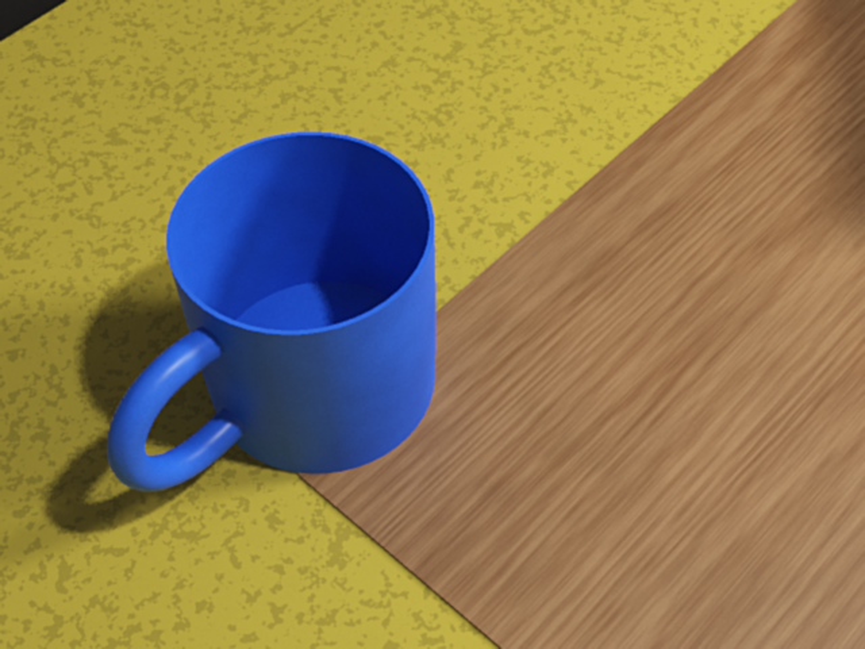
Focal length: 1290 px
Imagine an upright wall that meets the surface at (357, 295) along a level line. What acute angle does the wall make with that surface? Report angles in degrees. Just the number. 90
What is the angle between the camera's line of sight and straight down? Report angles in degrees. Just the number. 37
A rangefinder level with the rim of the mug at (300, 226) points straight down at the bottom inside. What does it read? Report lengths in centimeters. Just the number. 6.7
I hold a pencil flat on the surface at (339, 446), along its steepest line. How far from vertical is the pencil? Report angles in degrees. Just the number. 2
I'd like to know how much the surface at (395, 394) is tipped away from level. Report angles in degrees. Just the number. 89
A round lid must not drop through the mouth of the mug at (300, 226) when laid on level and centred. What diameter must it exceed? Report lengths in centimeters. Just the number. 7.1
